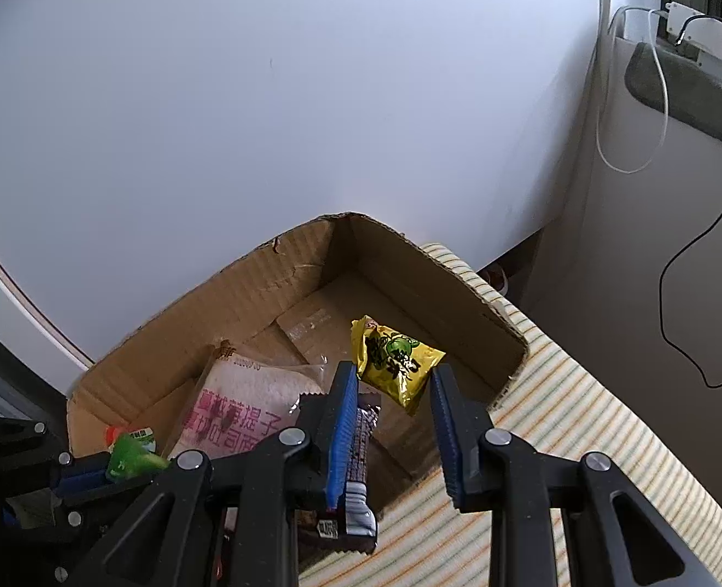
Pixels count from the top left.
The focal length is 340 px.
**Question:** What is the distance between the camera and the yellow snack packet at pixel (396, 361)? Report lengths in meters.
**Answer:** 0.12 meters

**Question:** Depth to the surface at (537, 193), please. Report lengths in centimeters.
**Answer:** 39 centimeters

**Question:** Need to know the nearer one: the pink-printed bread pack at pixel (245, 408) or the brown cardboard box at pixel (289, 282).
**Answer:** the pink-printed bread pack

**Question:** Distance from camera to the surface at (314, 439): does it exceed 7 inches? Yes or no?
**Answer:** no

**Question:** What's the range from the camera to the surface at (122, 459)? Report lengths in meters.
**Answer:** 0.10 meters

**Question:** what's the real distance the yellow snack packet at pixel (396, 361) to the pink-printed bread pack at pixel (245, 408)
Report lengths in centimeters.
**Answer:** 10 centimeters

